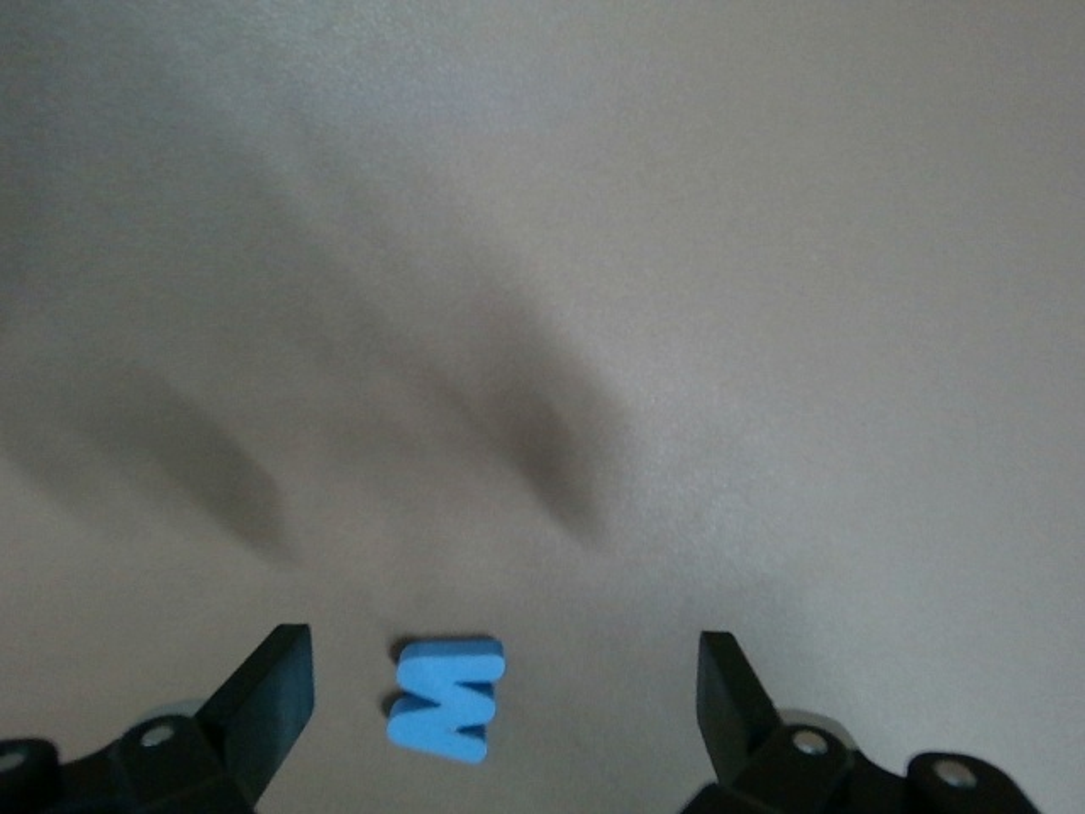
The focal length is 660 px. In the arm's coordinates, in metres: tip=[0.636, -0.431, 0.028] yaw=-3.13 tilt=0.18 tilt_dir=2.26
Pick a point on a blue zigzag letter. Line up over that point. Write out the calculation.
Blue zigzag letter: at (443, 716)
Where the gripper would land: (500, 597)
Error right in the image ≈ -0.018 m
Error up in the image ≈ -0.034 m
Image right, in the arm's axes = (cos(yaw), sin(yaw)) = (cos(-3.13), sin(-3.13)) = (-1.000, -0.012)
Image up, in the arm's axes = (-sin(yaw), cos(yaw)) = (0.012, -1.000)
Move = error right · image right + error up · image up = -0.018 · (-1.000, -0.012) + (-0.034) · (0.012, -1.000) = (0.018, 0.034) m
New position = tip + move = (0.636, -0.431) + (0.018, 0.034) = (0.654, -0.397) m
Distance to move = √(0.018² + 0.034²) = 0.038 m
Lined up to begin with (within 0.02 m)? 0.038 ≥ 0.02, so no
